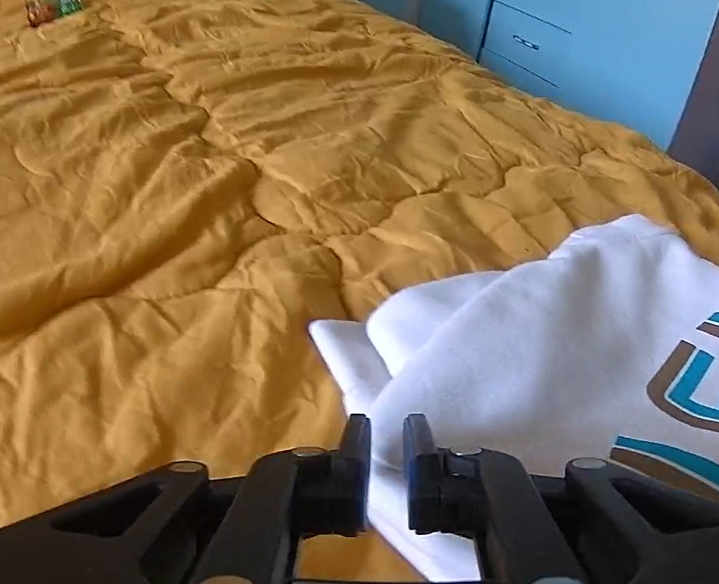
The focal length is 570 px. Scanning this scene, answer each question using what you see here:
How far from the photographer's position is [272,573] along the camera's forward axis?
0.064 meters

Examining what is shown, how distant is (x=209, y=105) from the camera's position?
1.391 ft

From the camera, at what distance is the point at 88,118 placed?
0.385m

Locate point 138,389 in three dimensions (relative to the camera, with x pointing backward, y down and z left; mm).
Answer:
(-206, 37, 86)

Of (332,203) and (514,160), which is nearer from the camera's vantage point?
(332,203)

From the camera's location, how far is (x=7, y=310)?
230mm

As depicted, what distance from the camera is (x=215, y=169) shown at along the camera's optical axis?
33.9cm

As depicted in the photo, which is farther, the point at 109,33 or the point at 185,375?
the point at 109,33

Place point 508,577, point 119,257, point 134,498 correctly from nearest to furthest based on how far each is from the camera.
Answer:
point 508,577
point 134,498
point 119,257

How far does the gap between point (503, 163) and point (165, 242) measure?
0.243m

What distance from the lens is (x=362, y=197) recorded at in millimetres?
330

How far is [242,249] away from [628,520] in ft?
0.798

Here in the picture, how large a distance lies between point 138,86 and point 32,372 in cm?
32.0

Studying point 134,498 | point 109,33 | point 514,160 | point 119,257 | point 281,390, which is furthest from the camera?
point 109,33

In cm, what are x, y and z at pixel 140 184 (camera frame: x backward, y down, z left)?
(-31.9, -6.4, 13.2)

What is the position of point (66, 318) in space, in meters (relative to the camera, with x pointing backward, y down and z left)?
(-0.232, 0.012, 0.133)

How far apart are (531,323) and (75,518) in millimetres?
166

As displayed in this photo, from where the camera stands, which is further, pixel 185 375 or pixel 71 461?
pixel 185 375

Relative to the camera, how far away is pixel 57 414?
19.1 cm

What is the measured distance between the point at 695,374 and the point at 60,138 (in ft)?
1.340

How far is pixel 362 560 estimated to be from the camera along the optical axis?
0.159 metres

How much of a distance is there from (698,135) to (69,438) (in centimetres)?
167.9

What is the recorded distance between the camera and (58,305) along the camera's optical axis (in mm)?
240
